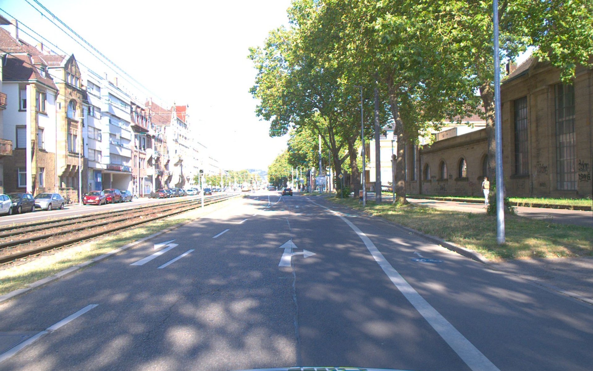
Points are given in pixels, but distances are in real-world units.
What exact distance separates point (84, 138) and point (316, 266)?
194 ft

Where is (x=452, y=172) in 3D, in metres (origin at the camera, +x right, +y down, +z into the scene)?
(14.68, -0.91, 48.62)

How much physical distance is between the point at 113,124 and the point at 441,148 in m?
48.7

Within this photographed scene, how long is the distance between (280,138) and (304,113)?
14.2 feet

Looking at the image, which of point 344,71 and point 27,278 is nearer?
point 27,278

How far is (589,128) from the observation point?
2706cm

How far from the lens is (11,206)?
3527cm

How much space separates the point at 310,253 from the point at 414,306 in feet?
18.7

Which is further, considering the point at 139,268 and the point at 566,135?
the point at 566,135

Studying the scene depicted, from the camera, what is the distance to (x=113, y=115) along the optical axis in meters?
73.9

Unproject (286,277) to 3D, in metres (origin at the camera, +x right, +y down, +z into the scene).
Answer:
(-0.28, 1.64, 9.00)

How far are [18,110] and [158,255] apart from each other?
1787 inches

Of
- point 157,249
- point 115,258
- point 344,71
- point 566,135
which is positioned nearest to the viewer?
point 115,258

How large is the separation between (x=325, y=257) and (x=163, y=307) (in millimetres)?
5676

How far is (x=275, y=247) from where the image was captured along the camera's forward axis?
1366 centimetres

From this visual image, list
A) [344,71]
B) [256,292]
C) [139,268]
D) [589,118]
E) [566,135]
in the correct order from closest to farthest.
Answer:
1. [256,292]
2. [139,268]
3. [344,71]
4. [589,118]
5. [566,135]

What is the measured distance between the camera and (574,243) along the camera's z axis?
457 inches

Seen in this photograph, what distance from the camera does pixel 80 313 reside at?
20.6ft

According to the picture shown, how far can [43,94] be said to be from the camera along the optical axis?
5116cm

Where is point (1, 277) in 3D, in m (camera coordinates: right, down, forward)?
(-5.23, 1.58, 8.71)

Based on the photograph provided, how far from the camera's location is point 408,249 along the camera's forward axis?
13.7 meters

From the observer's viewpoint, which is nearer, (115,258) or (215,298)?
(215,298)

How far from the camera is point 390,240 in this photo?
52.2ft
